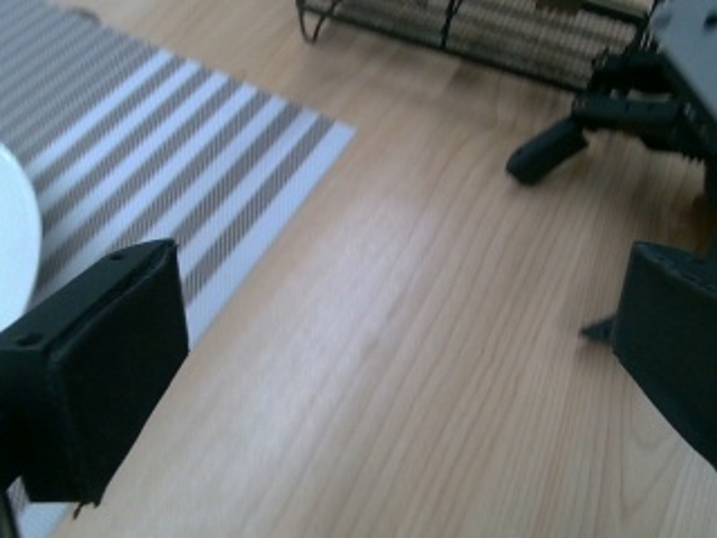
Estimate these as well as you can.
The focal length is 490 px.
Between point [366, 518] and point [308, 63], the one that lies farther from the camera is point [308, 63].
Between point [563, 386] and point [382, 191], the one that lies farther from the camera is point [382, 191].
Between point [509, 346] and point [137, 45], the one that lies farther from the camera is point [137, 45].
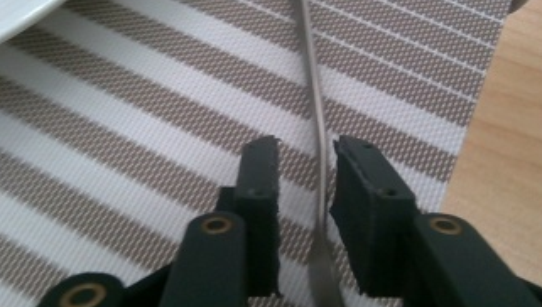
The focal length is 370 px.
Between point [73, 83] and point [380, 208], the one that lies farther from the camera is point [73, 83].
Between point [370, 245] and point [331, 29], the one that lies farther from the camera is point [331, 29].
